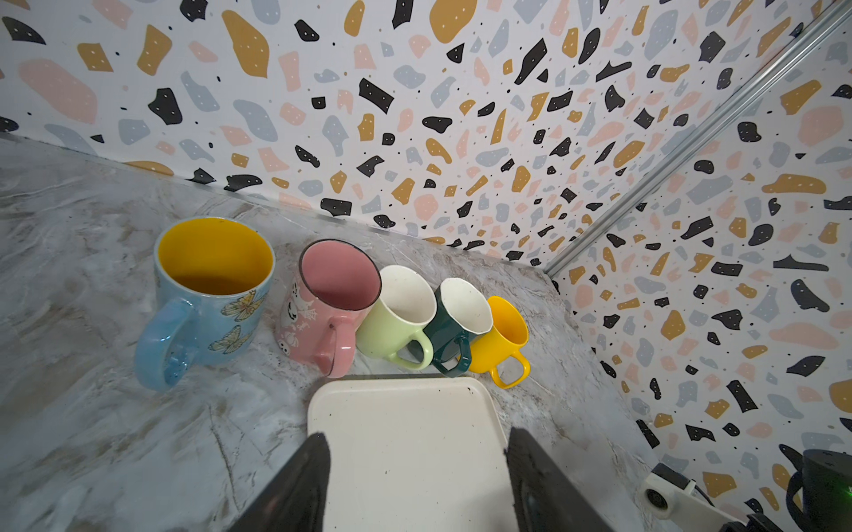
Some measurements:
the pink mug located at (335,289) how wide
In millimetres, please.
75
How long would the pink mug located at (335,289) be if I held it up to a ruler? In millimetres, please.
135
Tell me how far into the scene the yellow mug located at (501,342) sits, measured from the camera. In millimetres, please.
419
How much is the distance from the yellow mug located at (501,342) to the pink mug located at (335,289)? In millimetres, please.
235
